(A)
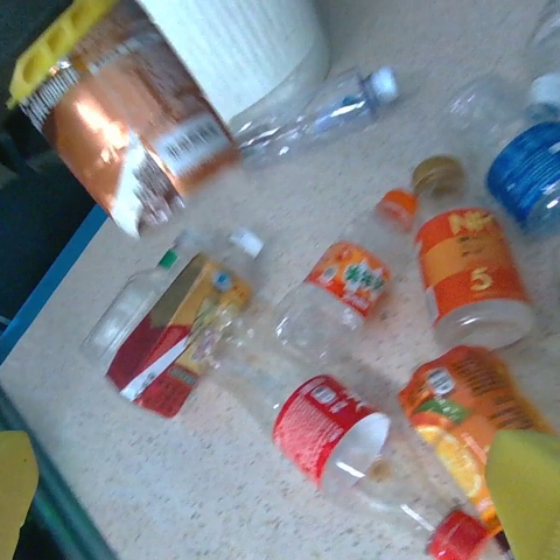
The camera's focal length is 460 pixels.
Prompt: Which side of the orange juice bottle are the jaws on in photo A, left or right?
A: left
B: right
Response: A: left

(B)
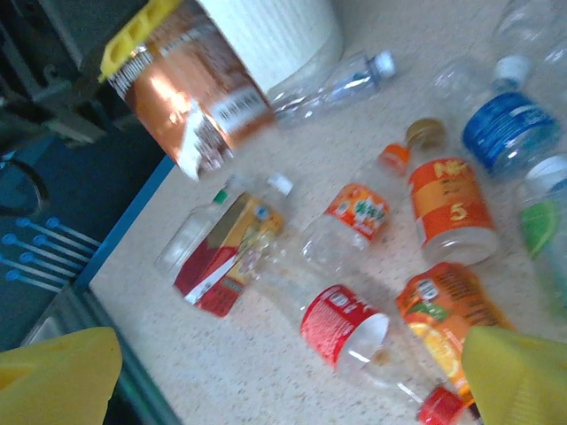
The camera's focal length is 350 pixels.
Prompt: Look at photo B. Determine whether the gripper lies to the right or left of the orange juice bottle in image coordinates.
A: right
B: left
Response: B: left

